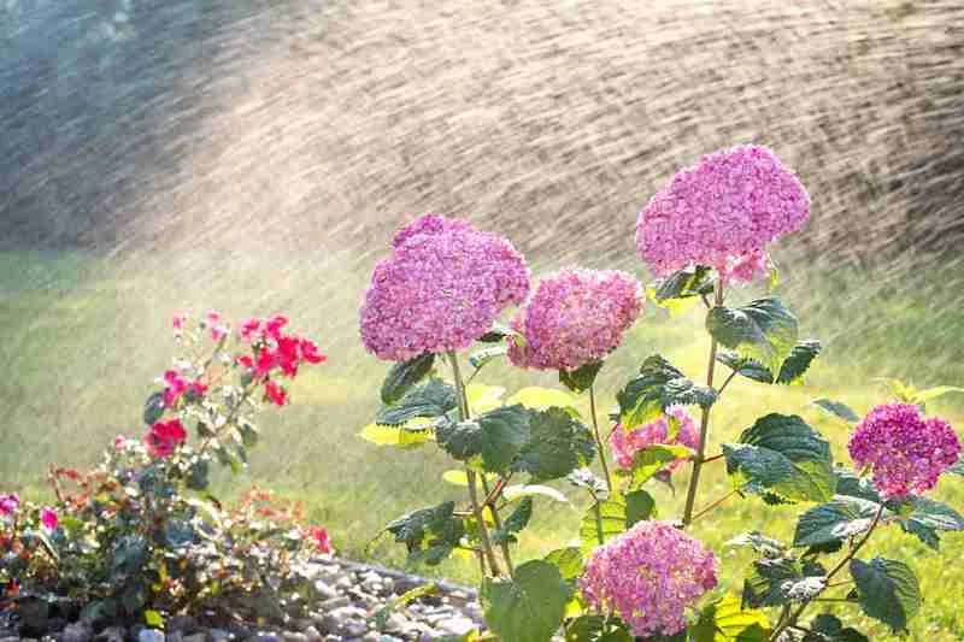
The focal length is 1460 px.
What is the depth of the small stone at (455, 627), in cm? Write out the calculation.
Opposite edges: (442, 635), (475, 624)
True span ≈ 9.4 cm
Apparent span = √((475 - 442)² + (635 - 624)²) = 35 px
Distance from the camera = focal length × true span / apparent span = 1460 × 9.4 / 35 = 392.1 cm
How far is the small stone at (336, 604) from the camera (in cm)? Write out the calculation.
Opposite edges: (319, 610), (347, 598)
True span ≈ 8.4 cm
Apparent span = √((347 - 319)² + (610 - 598)²) = 30 px
Distance from the camera = focal length × true span / apparent span = 1460 × 8.4 / 30 = 408.8 cm
